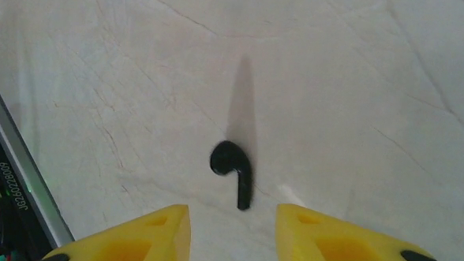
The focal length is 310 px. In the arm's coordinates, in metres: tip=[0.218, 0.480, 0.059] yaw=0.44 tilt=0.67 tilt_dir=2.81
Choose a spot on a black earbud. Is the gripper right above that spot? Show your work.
Black earbud: pixel (229, 158)
Spot straight below the gripper: (283, 184)
Error right in the image ≈ -0.022 m
Error up in the image ≈ 0.012 m
Image right, in the arm's axes = (cos(yaw), sin(yaw)) = (cos(0.44), sin(0.44)) = (0.905, 0.426)
Image up, in the arm's axes = (-sin(yaw), cos(yaw)) = (-0.426, 0.905)
Move = error right * image right + error up * image up = -0.022 * (0.905, 0.426) + 0.012 * (-0.426, 0.905) = (-0.025, 0.001) m
New position = tip + move = (0.218, 0.480) + (-0.025, 0.001) = (0.193, 0.481) m
Distance to move = sqrt((-0.025)^2 + 0.001^2) = 0.025 m
Lined up (within 0.02 m)? 0.025 >= 0.02, so no
